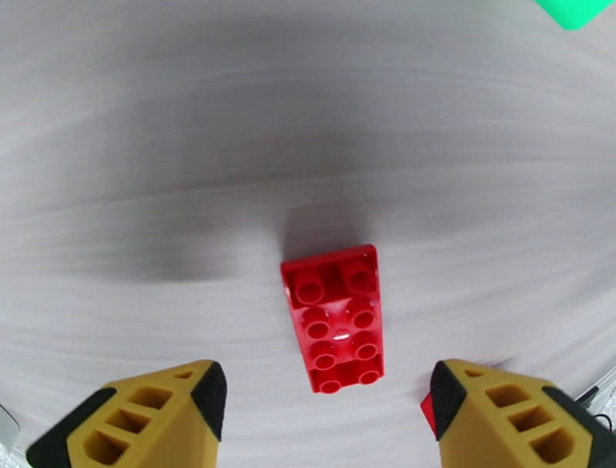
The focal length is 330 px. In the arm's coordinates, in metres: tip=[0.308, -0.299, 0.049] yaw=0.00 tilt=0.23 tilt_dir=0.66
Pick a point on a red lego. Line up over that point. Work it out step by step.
Red lego: at (332, 289)
Spot straight below the gripper: (314, 348)
Gap right in the image ≈ 0.005 m
Gap up in the image ≈ 0.023 m
Image right, in the arm's axes = (cos(yaw), sin(yaw)) = (cos(0.00), sin(0.00)) = (1.000, 0.000)
Image up, in the arm's axes = (-sin(yaw), cos(yaw)) = (0.000, 1.000)
Move = gap right * image right + gap up * image up = 0.005 * (1.000, 0.000) + 0.023 * (0.000, 1.000) = (0.005, 0.023) m
New position = tip + move = (0.308, -0.299) + (0.005, 0.023) = (0.313, -0.276) m
Length of the move = sqrt(0.005^2 + 0.023^2) = 0.024 m
Lined up already (within 0.02 m)? 0.024 >= 0.02, so no
